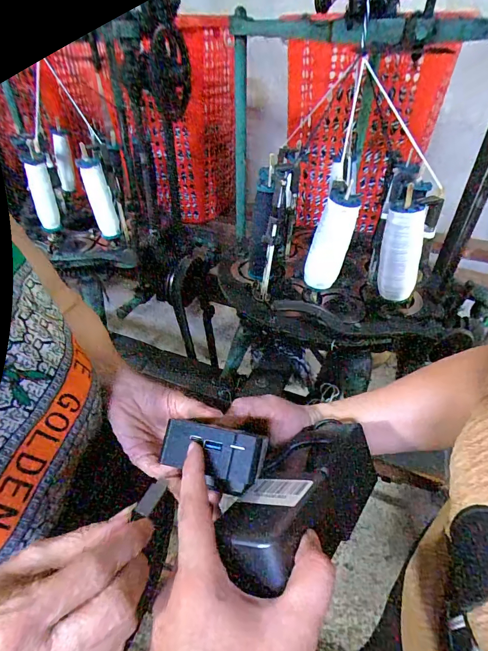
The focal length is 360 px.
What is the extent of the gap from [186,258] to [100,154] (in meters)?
0.26

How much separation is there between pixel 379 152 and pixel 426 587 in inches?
31.18

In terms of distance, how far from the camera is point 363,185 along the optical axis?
85.8cm

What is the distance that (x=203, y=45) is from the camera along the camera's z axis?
0.81m

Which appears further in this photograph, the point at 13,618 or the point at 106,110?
the point at 106,110

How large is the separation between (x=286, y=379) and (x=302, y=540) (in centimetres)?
55.2

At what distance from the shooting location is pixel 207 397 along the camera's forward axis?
28.74 inches

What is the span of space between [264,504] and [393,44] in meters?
0.62

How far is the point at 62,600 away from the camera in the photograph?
0.17 metres

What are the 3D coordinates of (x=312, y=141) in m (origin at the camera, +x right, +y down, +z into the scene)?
(0.157, -0.421, 0.818)

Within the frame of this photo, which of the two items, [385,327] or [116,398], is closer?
[116,398]

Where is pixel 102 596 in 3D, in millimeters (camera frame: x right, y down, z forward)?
(-68, 130, 172)

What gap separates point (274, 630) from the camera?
17.1 centimetres

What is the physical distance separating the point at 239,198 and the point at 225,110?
0.35 metres

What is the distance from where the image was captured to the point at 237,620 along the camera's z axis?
173 mm

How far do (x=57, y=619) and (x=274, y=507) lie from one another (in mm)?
123

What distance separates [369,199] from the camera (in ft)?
2.90

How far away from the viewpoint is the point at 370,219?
0.92 meters

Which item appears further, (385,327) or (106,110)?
(106,110)

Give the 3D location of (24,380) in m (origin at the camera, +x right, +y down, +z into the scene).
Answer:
(-0.162, 0.041, 0.263)

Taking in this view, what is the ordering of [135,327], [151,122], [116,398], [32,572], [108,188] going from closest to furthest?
[32,572]
[116,398]
[108,188]
[151,122]
[135,327]

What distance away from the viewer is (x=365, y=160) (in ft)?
2.66

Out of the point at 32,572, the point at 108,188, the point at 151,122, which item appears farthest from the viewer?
the point at 151,122
